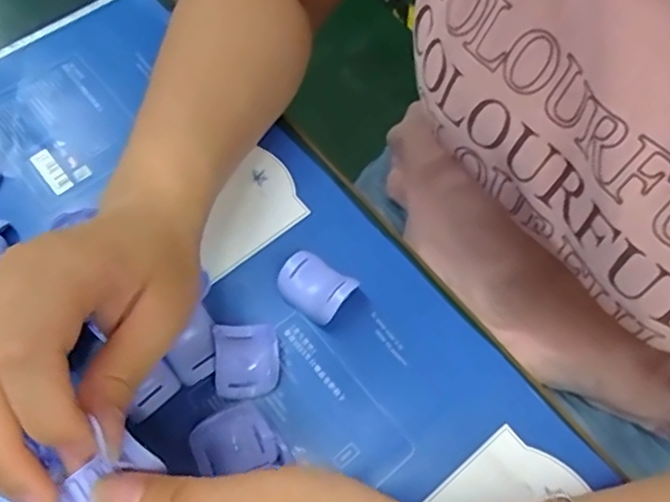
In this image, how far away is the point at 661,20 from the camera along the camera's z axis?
0.200 m

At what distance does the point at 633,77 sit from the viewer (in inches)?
8.34

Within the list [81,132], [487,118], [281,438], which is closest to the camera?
[487,118]

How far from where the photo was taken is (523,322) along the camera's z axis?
386 millimetres

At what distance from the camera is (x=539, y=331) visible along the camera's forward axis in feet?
1.257

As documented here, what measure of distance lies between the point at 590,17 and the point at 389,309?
168 mm

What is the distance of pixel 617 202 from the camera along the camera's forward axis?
0.230 metres

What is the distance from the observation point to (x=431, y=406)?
1.011ft

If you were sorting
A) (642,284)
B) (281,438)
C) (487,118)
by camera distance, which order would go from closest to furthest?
(642,284)
(487,118)
(281,438)

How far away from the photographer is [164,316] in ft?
0.744

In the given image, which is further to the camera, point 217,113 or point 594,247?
point 217,113

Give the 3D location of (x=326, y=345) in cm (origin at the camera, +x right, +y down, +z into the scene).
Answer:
(-0.4, 4.9, 31.9)

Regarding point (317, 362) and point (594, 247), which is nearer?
point (594, 247)

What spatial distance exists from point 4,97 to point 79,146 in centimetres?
6.2

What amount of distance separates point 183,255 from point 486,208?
22.2 cm

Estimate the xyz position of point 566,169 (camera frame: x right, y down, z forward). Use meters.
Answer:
(0.094, -0.033, 0.253)

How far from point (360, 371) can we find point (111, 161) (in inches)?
7.50

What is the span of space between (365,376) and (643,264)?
14.1 centimetres

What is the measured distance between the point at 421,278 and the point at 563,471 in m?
0.115

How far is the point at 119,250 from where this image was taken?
0.214 metres

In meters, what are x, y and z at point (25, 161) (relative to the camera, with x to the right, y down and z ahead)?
(-0.180, -0.052, 0.362)

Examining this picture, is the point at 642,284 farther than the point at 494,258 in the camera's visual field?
No

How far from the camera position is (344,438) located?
0.300 m
